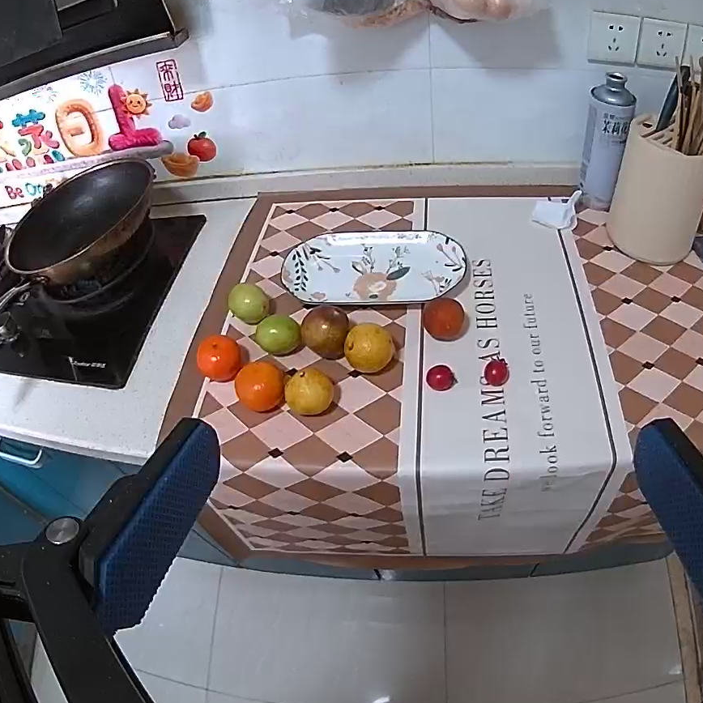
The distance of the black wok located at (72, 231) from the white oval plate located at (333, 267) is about 52 cm.
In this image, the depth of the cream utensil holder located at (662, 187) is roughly 66 cm.
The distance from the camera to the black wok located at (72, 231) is 75 cm.
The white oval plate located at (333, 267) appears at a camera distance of 76 cm.
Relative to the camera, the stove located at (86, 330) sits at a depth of 67 cm.
